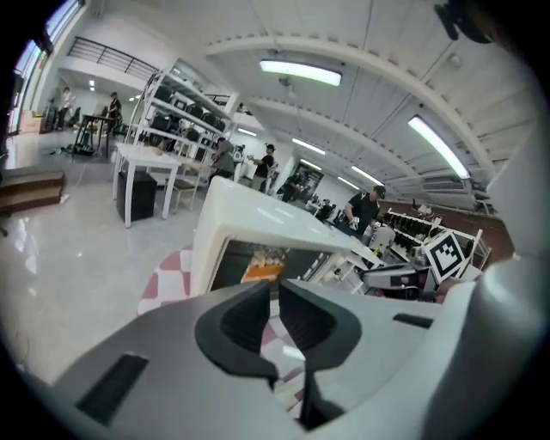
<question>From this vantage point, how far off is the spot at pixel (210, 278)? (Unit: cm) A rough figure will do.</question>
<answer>~19 cm</answer>
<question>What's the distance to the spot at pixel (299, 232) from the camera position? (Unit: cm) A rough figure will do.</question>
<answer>~27 cm</answer>
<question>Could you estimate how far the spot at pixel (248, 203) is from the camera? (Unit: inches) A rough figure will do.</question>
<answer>~11 in</answer>
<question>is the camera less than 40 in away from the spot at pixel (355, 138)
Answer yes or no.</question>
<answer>no</answer>
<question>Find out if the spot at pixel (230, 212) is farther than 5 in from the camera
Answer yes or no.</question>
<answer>yes</answer>
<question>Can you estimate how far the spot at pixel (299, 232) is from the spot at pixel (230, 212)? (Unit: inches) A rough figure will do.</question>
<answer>~6 in</answer>
